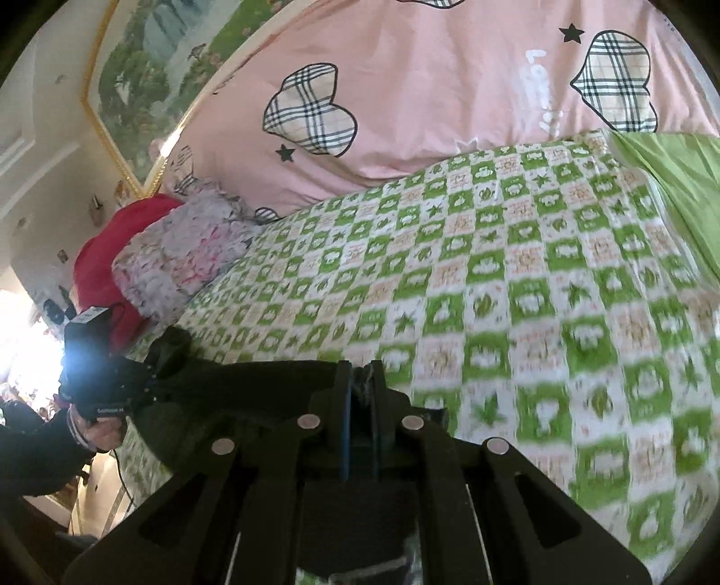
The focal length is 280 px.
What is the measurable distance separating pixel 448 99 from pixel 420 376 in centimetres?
41.1

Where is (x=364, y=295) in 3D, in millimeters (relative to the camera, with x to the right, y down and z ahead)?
(8, -1, 336)

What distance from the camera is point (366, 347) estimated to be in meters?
0.270

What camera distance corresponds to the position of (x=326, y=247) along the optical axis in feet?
1.482

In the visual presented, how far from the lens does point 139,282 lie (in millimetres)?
607

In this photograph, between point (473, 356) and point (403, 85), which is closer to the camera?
point (473, 356)

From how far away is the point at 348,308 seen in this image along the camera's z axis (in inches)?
13.21

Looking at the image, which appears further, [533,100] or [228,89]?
[228,89]

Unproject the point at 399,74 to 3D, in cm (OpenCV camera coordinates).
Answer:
(6.8, -35.9, 33.6)

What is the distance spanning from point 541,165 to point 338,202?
0.367m

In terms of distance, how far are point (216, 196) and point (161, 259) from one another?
231 mm

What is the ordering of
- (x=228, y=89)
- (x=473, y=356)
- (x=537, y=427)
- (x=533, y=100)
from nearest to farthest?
(x=537, y=427), (x=473, y=356), (x=533, y=100), (x=228, y=89)

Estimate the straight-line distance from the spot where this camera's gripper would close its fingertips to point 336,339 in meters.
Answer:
0.179

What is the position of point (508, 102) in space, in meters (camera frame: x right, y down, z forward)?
(0.237, -0.303, 0.305)

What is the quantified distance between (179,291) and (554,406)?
0.778m

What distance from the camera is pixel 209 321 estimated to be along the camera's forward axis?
52.7cm

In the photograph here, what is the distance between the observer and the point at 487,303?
222mm

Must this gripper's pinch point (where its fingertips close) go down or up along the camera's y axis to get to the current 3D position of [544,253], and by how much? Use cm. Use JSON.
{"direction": "up", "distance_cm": 7.7}

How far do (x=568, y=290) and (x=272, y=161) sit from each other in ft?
1.864

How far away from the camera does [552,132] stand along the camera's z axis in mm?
297

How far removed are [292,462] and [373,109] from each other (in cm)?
48.4

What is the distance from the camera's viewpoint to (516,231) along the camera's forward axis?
25.8 cm

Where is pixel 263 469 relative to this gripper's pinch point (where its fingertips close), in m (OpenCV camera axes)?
(-0.025, 0.008, -0.071)

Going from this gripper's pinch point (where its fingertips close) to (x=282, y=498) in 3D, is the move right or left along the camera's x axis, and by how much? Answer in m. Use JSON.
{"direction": "left", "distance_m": 0.018}

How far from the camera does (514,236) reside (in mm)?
255

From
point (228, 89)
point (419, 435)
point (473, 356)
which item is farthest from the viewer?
point (228, 89)

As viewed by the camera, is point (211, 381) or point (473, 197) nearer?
point (211, 381)
